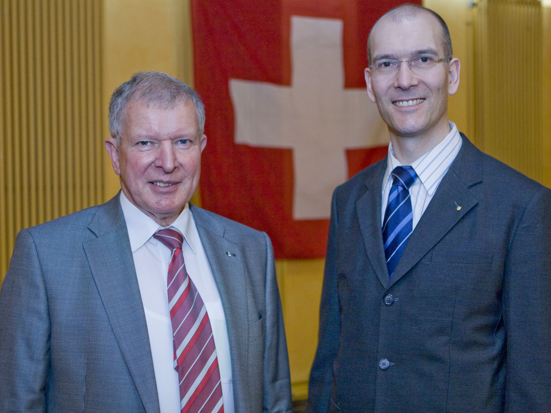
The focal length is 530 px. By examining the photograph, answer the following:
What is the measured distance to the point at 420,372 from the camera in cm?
133

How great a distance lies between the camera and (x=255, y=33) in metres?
3.18

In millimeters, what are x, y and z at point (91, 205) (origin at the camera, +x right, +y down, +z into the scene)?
(-1054, -7, 3018)

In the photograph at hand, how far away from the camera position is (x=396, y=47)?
1.45 m

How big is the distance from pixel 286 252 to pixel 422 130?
2048mm

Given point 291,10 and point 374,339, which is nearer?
point 374,339

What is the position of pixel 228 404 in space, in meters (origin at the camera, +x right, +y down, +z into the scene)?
(-0.12, 0.52, 1.38)

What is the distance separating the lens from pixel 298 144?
3.39 meters

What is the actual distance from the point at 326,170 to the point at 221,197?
773mm

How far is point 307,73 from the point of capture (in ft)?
11.2

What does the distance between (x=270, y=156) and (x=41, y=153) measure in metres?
1.32

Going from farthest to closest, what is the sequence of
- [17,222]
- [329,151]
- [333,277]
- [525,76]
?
[525,76], [329,151], [17,222], [333,277]

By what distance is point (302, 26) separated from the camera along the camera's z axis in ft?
11.1

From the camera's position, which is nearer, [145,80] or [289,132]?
[145,80]

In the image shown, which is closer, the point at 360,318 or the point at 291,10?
the point at 360,318

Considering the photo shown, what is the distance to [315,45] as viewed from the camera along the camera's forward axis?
342 cm

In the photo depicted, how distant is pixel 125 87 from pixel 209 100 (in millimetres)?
1681

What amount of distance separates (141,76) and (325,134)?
7.17 ft

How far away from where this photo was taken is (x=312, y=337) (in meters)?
3.66

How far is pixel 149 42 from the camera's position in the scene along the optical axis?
3205mm

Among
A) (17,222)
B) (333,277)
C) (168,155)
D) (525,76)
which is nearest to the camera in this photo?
(168,155)

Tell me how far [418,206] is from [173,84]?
0.74m

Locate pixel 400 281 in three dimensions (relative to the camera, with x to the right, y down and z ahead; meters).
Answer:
(0.33, 0.19, 1.37)
